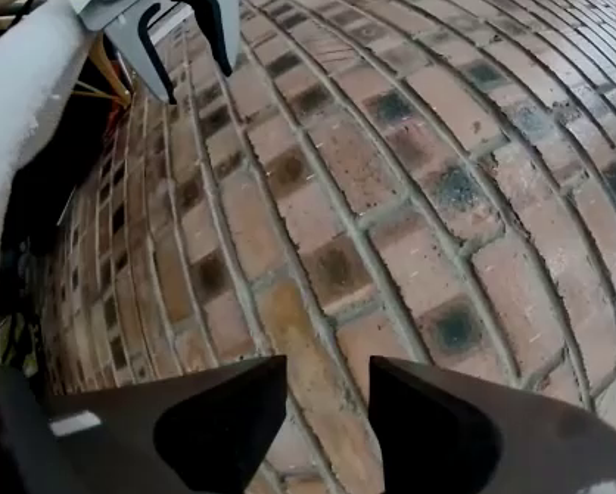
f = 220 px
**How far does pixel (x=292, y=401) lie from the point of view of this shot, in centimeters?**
Somewhere near 17.7cm.

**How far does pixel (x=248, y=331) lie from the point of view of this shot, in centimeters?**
Roughly 20.4cm from the viewpoint.

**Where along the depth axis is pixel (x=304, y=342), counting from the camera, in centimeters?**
Maybe 18.3cm.

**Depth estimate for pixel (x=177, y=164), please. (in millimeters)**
290mm.

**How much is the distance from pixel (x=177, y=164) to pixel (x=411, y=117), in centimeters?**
About 30.5cm, straight-line.

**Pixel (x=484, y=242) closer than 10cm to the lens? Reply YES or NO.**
NO

